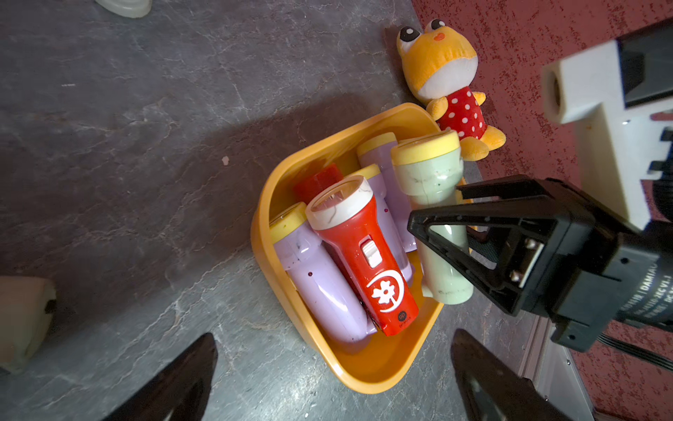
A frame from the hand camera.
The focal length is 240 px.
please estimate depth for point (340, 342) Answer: Approximately 18.3 centimeters
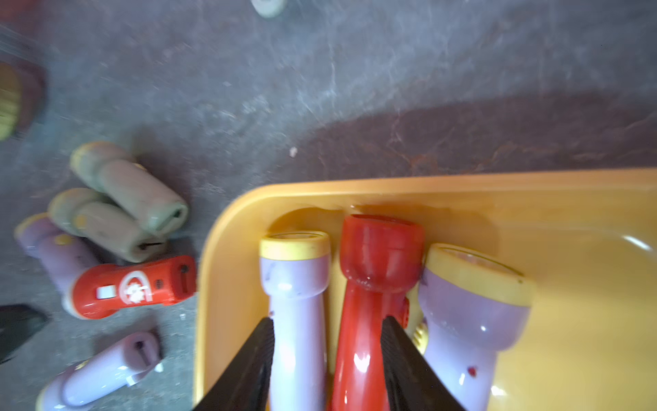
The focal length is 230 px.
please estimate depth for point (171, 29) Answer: Approximately 25.1 centimeters
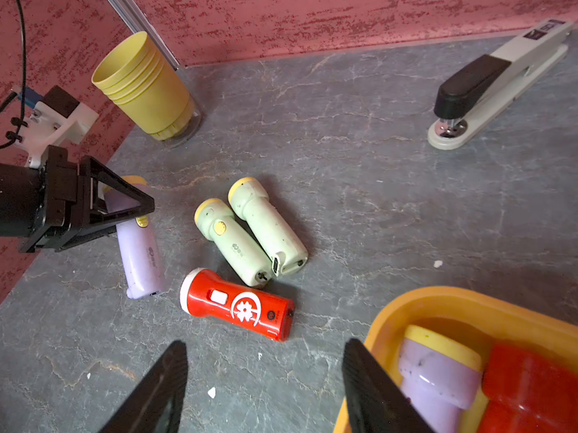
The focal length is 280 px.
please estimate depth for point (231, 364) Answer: Approximately 28.1 centimeters
